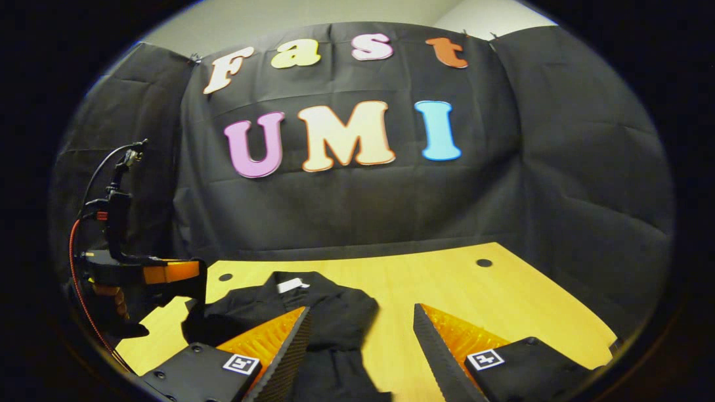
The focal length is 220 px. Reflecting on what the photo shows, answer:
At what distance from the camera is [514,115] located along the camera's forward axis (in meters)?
0.77

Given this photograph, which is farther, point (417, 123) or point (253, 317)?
point (417, 123)

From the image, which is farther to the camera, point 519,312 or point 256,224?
point 256,224

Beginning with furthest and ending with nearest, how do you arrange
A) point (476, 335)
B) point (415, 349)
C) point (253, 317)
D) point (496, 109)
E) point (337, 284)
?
point (496, 109)
point (337, 284)
point (253, 317)
point (415, 349)
point (476, 335)

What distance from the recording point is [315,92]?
81.9 centimetres

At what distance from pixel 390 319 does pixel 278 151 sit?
2.629 feet

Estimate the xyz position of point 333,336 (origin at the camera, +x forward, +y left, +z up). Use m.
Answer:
(0.296, 0.041, -0.256)

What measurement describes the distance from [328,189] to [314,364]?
708 mm

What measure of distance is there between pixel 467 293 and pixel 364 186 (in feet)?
1.92

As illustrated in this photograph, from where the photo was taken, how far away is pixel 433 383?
0.18 m

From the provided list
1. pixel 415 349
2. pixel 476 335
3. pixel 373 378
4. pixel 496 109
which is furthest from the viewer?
pixel 496 109

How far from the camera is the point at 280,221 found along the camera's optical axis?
2.879 feet

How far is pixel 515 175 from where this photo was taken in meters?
0.82

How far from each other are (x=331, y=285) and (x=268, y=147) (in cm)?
68.2

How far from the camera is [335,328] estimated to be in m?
0.32

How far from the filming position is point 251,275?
0.61 meters

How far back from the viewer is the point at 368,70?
0.80 m

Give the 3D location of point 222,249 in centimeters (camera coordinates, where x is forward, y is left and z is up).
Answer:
(89.2, 66.6, -24.4)

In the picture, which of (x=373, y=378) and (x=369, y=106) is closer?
(x=373, y=378)

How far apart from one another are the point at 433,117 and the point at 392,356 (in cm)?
91.2

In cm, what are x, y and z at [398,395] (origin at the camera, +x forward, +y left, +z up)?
(17.0, -5.7, -29.0)

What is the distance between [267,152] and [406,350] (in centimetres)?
90.4

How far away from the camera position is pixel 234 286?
533mm
